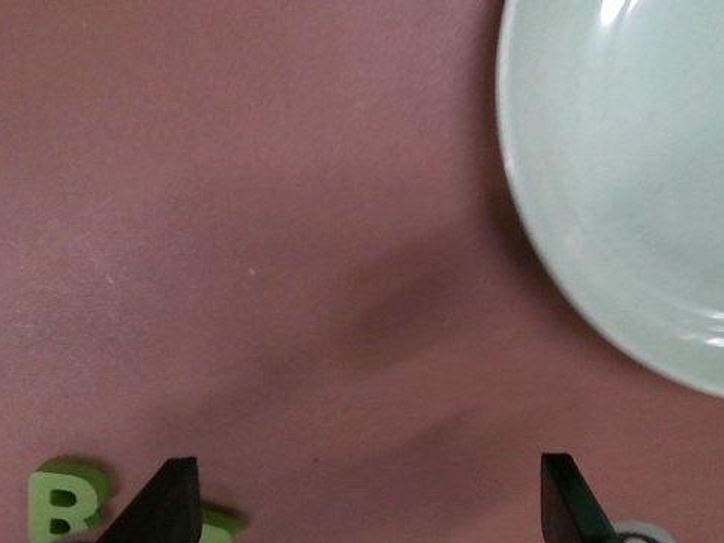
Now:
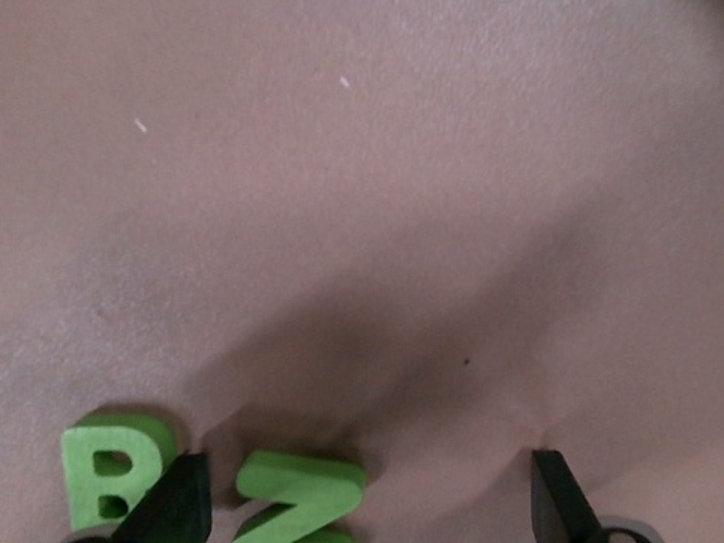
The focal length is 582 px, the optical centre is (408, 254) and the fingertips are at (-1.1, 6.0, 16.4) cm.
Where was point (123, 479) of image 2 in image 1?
[69, 510]
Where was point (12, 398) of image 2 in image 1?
out of view
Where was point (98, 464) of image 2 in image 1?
[53, 498]
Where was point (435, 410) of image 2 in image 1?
[291, 487]
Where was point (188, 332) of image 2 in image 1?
[124, 412]
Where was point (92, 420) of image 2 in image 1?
[51, 467]
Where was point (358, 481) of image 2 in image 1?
[231, 527]
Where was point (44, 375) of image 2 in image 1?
[20, 432]
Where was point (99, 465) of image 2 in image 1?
[53, 499]
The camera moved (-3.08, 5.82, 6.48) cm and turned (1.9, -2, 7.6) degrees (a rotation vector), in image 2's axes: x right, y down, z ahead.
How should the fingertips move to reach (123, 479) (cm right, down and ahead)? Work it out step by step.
In image 1: (69, 510)
Lens distortion: small
Corrected for the turn = (69, 510) rotated by (-1.9, 2, -7.6) degrees = (128, 570)
Shift in y = 570 − 479 = 91 px
Pixels from centre = 570 − 254 = 316 px
Depth = (focal length × move down − pixels from centre × move ahead) / shift = (582 × 5.82 − 316 × 6.48) / 91 = (3387.24 − 2047.68) / 91 = 1339.56 / 91 = 14.7 cm
Right of the camera = (x − centre x) × depth / focal length = (123 − 408) × 14.7 / 582 = -7.2 cm
Down from the camera = (y − centre y) × depth / focal length = (479 − 254) × 14.7 / 582 = 5.7 cm
From the fingertips = (right, down, depth) − fingertips = (-7.2, 5.7, 14.7) − (-1.1, 6.0, 16.4) = (-6.1, -0.3, -1.7) cm
Would the fingertips close on that exact spot? no
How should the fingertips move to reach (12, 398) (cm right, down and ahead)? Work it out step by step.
In image 1: out of view, so can't triangulate
Depth ≈ 14.8 cm
Right of the camera = (x − centre x) × depth / focal length = (12 − 408) × 14.8 / 582 = -10.1 cm
Down from the camera = (y − centre y) × depth / focal length = (398 − 254) × 14.8 / 582 = 3.7 cm
From the fingertips = (right, down, depth) − fingertips = (-10.1, 3.7, 14.8) − (-1.1, 6.0, 16.4) = (-9.0, -2.3, -1.6) cm
Would the fingertips close on that exact spot? no
